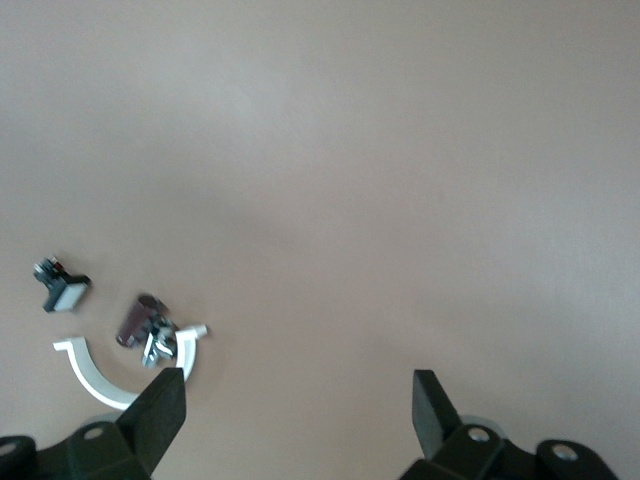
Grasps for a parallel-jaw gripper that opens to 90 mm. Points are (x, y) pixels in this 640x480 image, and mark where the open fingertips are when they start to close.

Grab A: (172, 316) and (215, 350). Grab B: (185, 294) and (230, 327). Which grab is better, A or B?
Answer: A

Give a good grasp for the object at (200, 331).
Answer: [[175, 328], [204, 352]]

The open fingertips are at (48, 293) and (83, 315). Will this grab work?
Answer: Yes

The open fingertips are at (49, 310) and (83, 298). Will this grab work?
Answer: No

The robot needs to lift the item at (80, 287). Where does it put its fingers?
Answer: [[32, 267], [89, 299]]

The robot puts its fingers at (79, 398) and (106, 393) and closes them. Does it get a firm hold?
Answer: No

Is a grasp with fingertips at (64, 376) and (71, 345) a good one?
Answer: No

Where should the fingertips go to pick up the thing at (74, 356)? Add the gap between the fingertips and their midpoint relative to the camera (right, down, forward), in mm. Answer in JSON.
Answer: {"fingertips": [[65, 352], [91, 346]], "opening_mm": 41, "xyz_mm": [-312, 134, 490]}

